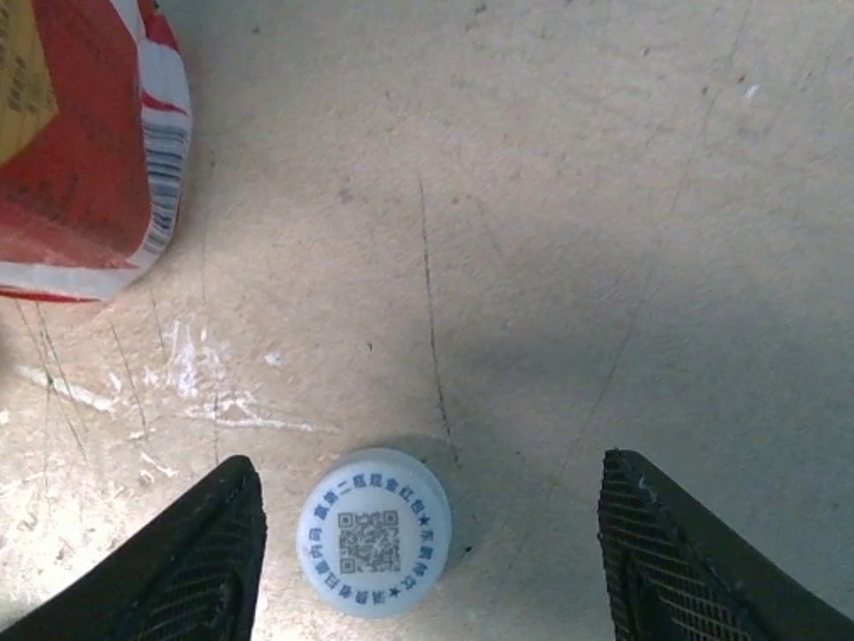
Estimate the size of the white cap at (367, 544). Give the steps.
Actual size: about 3.2 cm
Endpoints: (319, 593), (435, 477)
Apparent size = sqrt((435 - 319)^2 + (593 - 477)^2) = 164 px
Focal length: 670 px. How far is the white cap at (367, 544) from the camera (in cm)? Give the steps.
Distance = focal length * actual size / apparent size = 670 * 3.2 / 164 = 13.1 cm
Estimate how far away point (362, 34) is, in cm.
15.1
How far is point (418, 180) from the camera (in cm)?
14.6
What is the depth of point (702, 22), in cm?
14.9
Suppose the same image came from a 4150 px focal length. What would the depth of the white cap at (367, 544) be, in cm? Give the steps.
Distance = focal length * actual size / apparent size = 4150 * 3.2 / 164 = 81.0 cm
